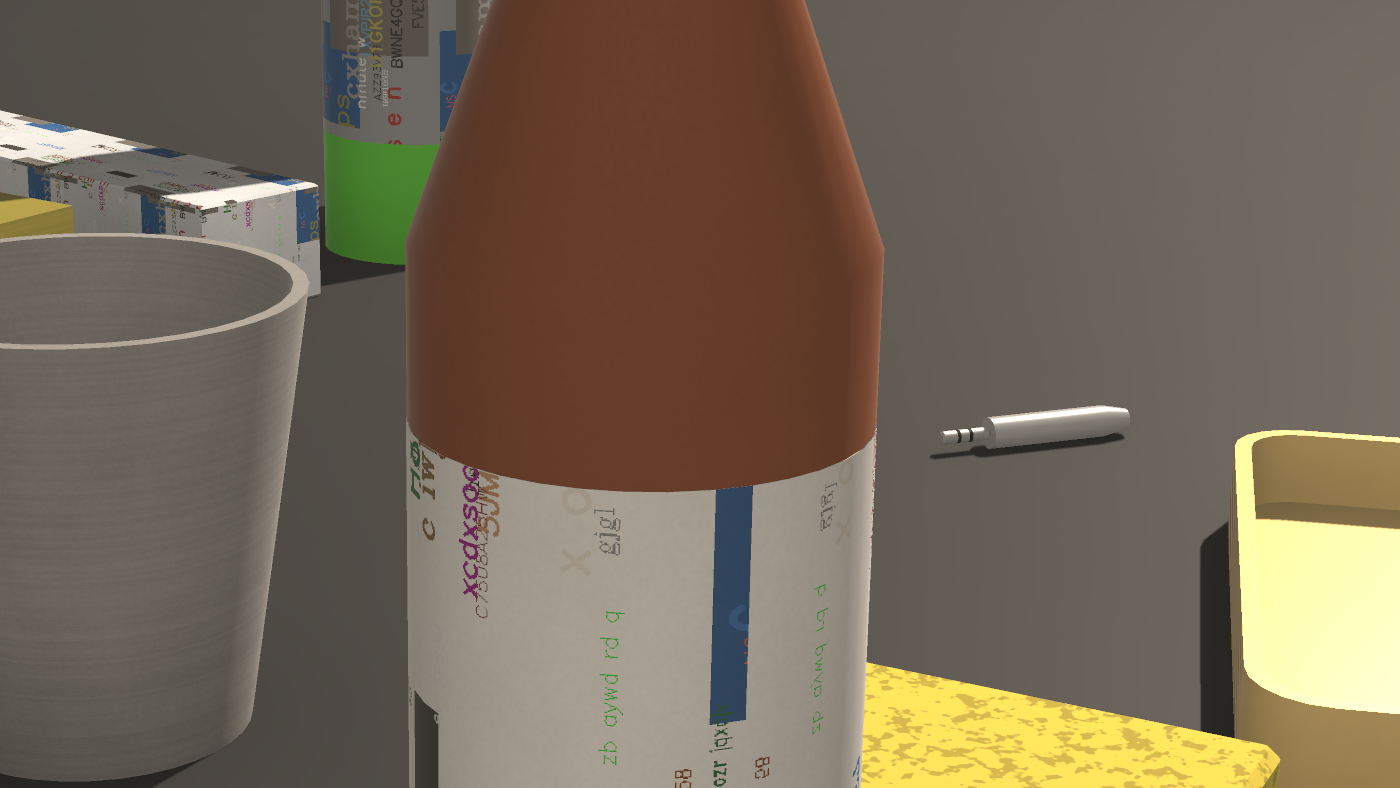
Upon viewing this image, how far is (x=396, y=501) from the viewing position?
653 millimetres

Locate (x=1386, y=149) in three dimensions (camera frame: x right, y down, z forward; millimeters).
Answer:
(282, -100, 1095)

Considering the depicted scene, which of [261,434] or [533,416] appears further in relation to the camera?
[261,434]

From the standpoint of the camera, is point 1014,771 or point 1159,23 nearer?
point 1014,771

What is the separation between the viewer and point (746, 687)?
32.4cm

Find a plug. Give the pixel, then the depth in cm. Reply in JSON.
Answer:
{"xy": [1042, 427], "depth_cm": 70.4}

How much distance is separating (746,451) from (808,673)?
0.03 metres

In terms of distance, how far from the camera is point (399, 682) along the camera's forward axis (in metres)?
0.55

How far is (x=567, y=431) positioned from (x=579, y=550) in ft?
0.05

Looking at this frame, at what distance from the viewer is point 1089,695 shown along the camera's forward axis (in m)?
0.55

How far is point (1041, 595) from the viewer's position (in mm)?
602

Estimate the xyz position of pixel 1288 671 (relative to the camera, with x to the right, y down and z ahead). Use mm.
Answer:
(122, 58, 555)

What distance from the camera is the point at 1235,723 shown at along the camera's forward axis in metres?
0.53

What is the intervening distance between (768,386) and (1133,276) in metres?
0.59

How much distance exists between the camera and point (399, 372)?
75.8cm

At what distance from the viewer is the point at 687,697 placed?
322mm

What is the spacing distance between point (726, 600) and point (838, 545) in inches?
0.71

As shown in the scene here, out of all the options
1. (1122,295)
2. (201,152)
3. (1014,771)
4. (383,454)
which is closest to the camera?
(1014,771)
